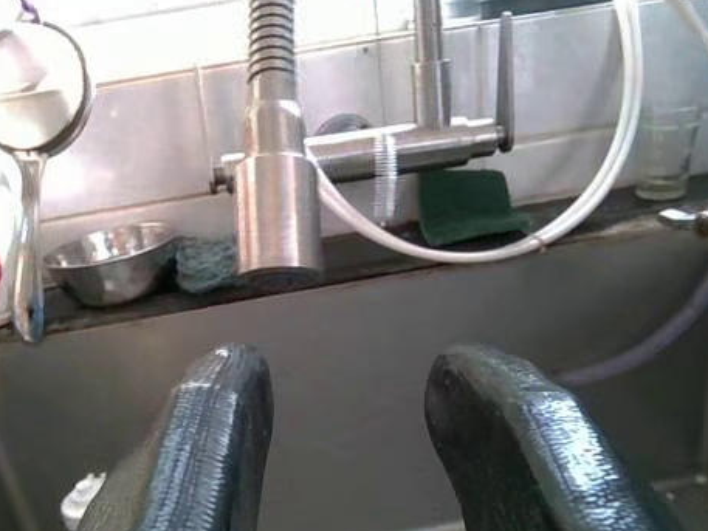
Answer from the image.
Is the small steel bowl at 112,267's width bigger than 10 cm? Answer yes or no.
No.
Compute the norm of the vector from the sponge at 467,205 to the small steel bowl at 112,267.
23.9 cm.
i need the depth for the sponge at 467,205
42.3 cm.
